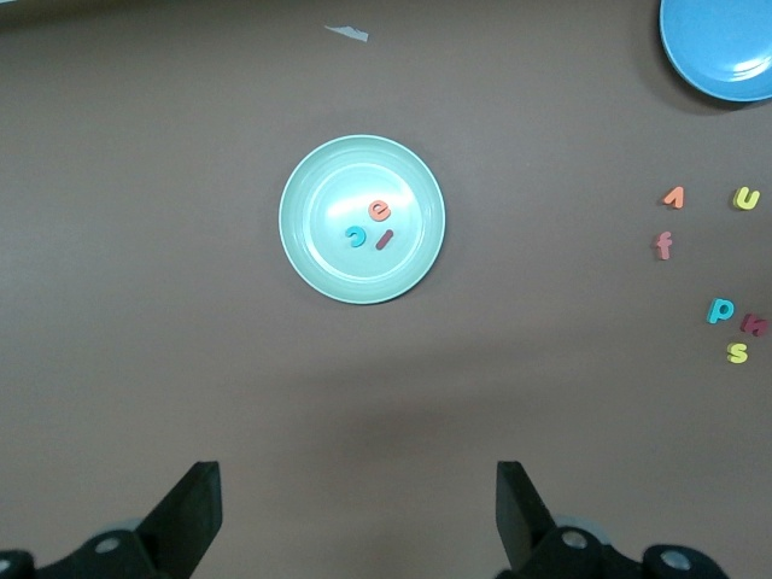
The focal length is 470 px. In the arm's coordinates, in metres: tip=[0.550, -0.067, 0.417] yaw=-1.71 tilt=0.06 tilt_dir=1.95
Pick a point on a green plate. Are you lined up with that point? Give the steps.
Green plate: at (325, 256)
Spot straight below the gripper: (399, 305)
Error right in the image ≈ -0.089 m
Error up in the image ≈ 0.063 m
Image right, in the arm's axes = (cos(yaw), sin(yaw)) = (cos(-1.71), sin(-1.71)) = (-0.139, -0.990)
Image up, in the arm's axes = (-sin(yaw), cos(yaw)) = (0.990, -0.139)
Move = error right × image right + error up × image up = -0.089 × (-0.139, -0.990) + 0.063 × (0.990, -0.139) = (0.075, 0.079) m
New position = tip + move = (0.550, -0.067) + (0.075, 0.079) = (0.625, 0.012) m
Length of the move = √(0.075² + 0.079²) = 0.109 m
Lined up (within 0.02 m)? 0.109 ≥ 0.02, so no
